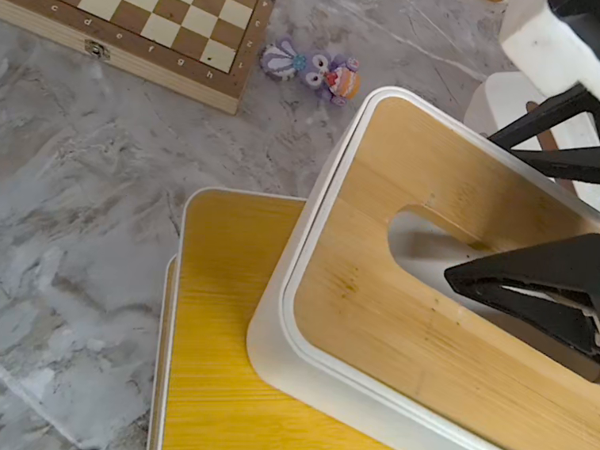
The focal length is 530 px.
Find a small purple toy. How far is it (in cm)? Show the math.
Location: (327, 70)
Edges: (261, 55), (359, 86)
Size in pixels = √((359 − 261)² + (86 − 55)²) = 103 px
True size ≈ 9.7 cm
Distance from the camera = focal length × true size / size in pixels = 530 × 9.7 / 103 = 49.9 cm
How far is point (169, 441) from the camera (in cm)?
20.3
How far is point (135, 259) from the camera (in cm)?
40.4
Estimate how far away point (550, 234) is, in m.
0.237
